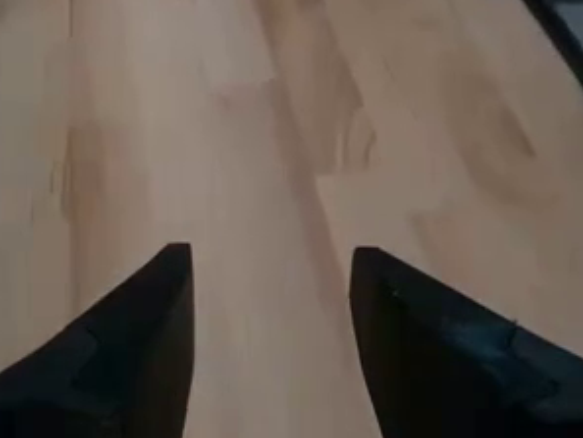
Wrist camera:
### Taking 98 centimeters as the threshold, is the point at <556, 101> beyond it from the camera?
no

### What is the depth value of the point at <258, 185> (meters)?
0.363 meters

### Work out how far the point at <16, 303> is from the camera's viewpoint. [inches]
12.0 inches

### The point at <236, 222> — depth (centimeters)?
34.7 centimeters

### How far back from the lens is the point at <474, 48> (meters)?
0.450 meters

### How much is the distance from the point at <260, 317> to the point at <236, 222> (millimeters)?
56 millimeters

